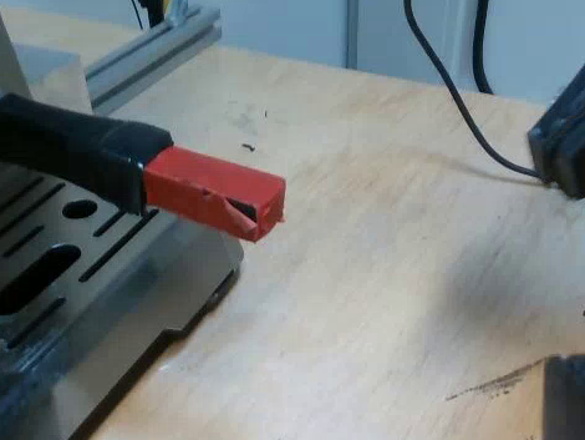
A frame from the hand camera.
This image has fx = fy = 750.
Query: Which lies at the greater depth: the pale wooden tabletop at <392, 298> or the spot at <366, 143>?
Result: spot at <366, 143>
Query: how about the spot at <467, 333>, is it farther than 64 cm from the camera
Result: nope
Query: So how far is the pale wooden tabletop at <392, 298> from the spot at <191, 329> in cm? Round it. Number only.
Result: 12
